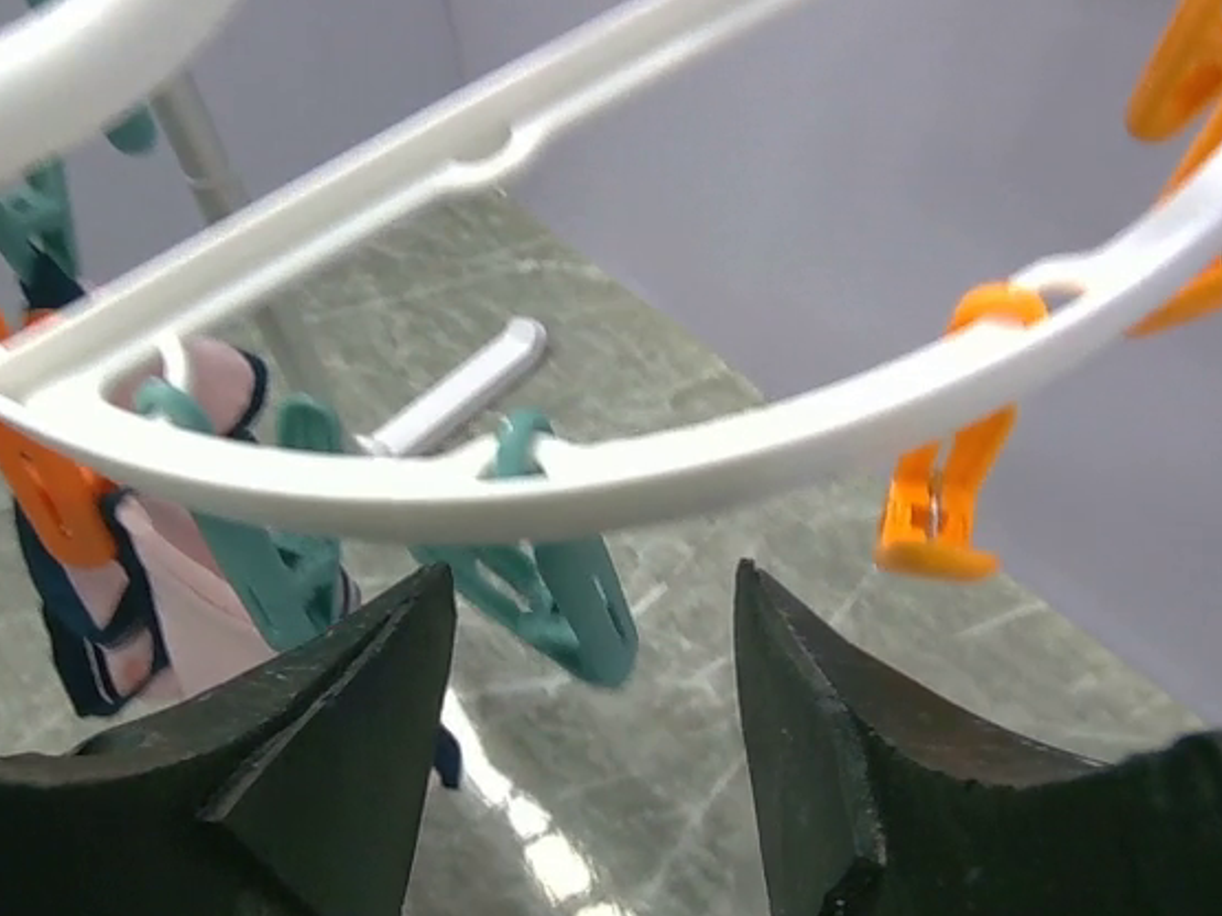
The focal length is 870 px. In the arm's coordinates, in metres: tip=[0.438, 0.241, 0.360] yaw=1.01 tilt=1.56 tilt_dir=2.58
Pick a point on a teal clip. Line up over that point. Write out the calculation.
Teal clip: at (566, 604)
Spot straight below the gripper: (591, 600)
Gap right in the image ≈ -0.005 m
Gap up in the image ≈ 0.002 m
Image right, in the arm's axes = (cos(yaw), sin(yaw)) = (cos(1.01), sin(1.01)) = (0.532, 0.847)
Image up, in the arm's axes = (-sin(yaw), cos(yaw)) = (-0.847, 0.532)
Move = gap right × image right + gap up × image up = -0.005 × (0.532, 0.847) + 0.002 × (-0.847, 0.532) = (-0.004, -0.003) m
Target = tip + move = (0.438, 0.241) + (-0.004, -0.003) = (0.434, 0.238) m
Distance to move = √((-0.004)² + (-0.003)²) = 0.005 m
Lined up already (within 0.02 m)? 0.005 < 0.02, so yes
